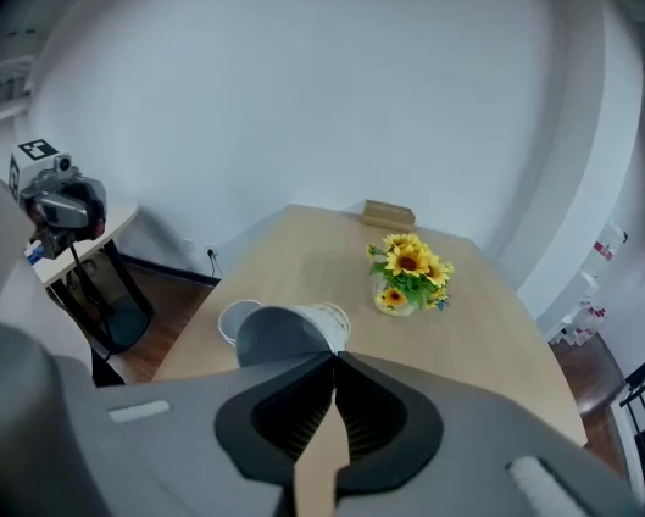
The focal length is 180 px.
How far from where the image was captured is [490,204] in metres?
0.723

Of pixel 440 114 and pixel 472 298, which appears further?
pixel 440 114

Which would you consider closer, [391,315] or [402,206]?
[391,315]

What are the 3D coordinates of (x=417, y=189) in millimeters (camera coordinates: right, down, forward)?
(446, -330, 779)

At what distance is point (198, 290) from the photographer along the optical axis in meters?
1.353

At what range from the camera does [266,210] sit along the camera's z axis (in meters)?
0.969

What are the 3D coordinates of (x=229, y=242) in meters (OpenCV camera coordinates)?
(-0.601, -0.108, 1.134)

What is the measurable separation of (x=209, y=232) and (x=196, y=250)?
0.792 feet

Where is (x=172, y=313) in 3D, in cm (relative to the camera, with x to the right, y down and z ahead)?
(-112.7, 40.6, 114.6)

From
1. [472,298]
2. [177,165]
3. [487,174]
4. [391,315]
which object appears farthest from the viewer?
[177,165]

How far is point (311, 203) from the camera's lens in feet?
2.983

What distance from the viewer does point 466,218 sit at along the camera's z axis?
2.628 feet

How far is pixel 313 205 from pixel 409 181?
0.475 metres

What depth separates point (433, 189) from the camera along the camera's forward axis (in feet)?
2.500

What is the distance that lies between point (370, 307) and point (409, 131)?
2.426ft

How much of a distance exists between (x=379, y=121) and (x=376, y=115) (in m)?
0.030

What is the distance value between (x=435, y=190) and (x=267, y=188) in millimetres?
830

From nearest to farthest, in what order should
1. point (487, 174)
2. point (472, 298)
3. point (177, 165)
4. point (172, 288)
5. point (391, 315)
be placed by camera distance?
1. point (391, 315)
2. point (472, 298)
3. point (487, 174)
4. point (177, 165)
5. point (172, 288)

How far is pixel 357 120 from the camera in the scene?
658 mm

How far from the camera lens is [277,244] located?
23.75 inches

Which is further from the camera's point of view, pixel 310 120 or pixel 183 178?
pixel 183 178

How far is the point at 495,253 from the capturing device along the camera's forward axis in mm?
858

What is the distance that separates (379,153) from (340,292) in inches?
25.25
